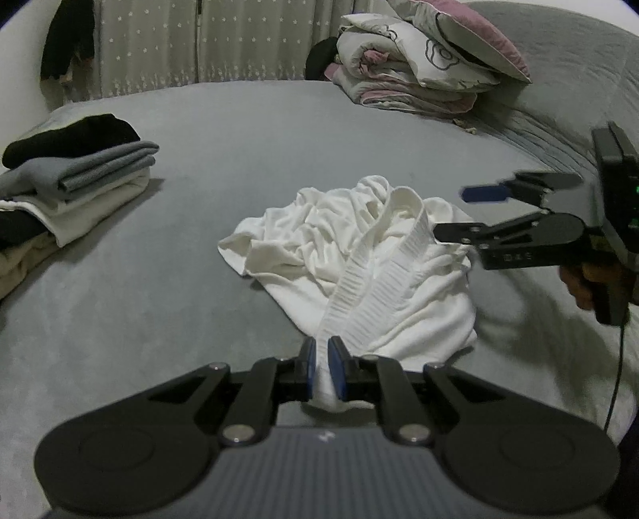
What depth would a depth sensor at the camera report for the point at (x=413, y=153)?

22in

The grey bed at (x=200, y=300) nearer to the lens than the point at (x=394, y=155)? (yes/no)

yes

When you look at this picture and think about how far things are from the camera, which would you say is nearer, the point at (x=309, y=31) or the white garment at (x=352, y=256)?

the white garment at (x=352, y=256)

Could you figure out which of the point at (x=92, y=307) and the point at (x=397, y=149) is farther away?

the point at (x=397, y=149)

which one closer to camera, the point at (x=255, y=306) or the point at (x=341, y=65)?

the point at (x=255, y=306)

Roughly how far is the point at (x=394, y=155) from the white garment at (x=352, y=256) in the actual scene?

15in

